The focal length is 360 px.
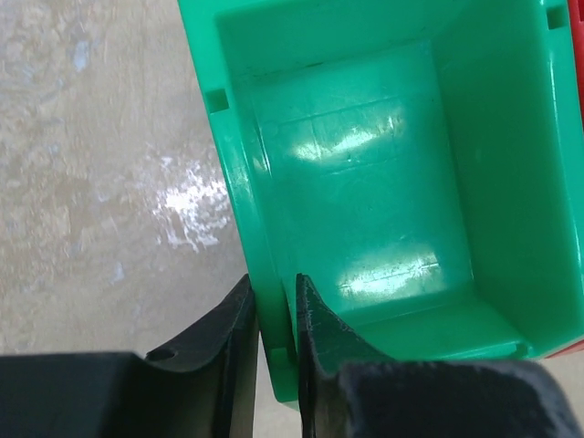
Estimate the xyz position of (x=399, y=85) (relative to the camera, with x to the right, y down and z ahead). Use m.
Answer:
(0.051, -0.068, 0.177)

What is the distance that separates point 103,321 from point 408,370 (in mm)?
214

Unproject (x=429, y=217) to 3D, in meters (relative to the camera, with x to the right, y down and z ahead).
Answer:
(0.070, -0.002, 0.188)

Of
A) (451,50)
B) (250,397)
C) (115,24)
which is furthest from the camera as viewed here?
(115,24)

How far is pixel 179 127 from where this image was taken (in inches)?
7.49

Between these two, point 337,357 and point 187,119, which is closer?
point 337,357

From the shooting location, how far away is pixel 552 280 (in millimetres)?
140

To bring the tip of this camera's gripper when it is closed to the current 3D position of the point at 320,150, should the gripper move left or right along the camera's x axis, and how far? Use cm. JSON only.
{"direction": "right", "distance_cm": 2.0}

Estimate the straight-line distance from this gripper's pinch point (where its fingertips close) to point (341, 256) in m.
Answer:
0.052

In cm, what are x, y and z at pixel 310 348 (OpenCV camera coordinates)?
(0.3, 2.7, 7.7)

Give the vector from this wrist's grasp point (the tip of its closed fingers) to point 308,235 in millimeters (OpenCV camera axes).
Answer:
(14, -17, 40)

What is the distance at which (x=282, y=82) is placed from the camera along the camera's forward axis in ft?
0.570

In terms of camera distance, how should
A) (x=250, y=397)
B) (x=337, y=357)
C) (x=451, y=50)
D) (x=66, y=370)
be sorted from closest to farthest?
1. (x=66, y=370)
2. (x=337, y=357)
3. (x=250, y=397)
4. (x=451, y=50)

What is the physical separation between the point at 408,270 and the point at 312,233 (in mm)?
56

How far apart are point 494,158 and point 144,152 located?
173 mm

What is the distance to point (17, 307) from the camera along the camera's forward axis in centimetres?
20.1

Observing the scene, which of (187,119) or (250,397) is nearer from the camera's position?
(250,397)

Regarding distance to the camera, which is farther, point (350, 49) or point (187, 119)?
point (187, 119)

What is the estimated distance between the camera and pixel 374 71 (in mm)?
175

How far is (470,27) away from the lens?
5.71 inches

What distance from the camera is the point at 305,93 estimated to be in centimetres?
17.5

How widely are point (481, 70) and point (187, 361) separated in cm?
15.3

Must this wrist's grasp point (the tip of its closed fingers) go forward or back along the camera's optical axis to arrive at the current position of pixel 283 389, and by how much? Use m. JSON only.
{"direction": "back", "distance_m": 0.020}

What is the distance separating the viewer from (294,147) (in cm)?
18.0

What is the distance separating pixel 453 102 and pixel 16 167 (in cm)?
23.1

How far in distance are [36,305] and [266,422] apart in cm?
15.0

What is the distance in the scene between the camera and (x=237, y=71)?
16.1cm
